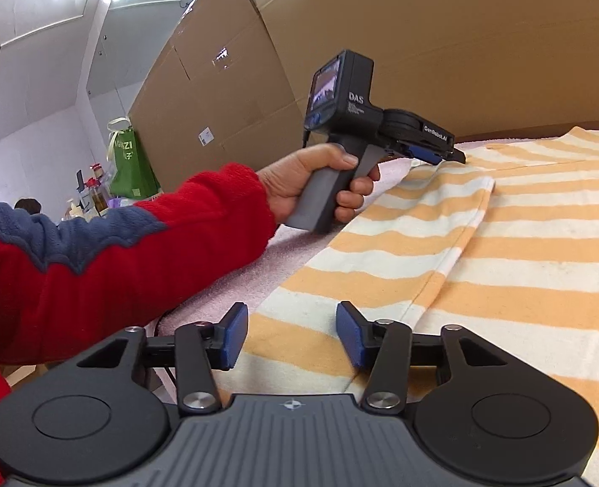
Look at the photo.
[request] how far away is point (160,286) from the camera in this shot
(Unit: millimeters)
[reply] approx. 243 mm
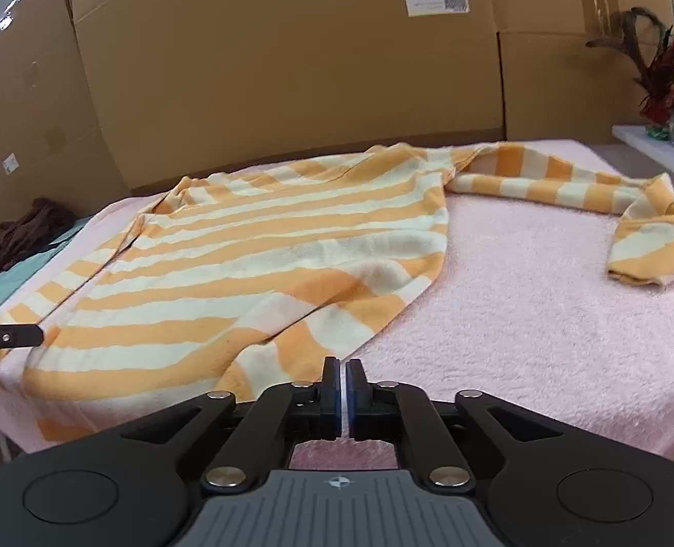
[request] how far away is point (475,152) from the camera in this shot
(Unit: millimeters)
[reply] approx. 328 mm
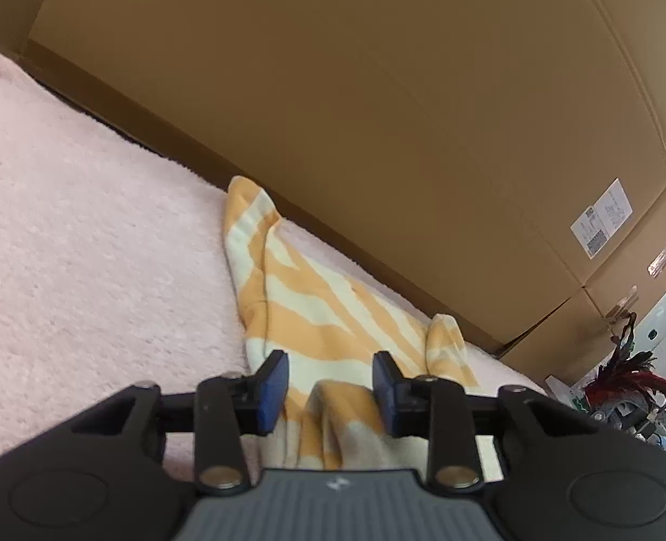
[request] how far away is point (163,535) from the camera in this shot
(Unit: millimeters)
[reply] approx. 47 mm
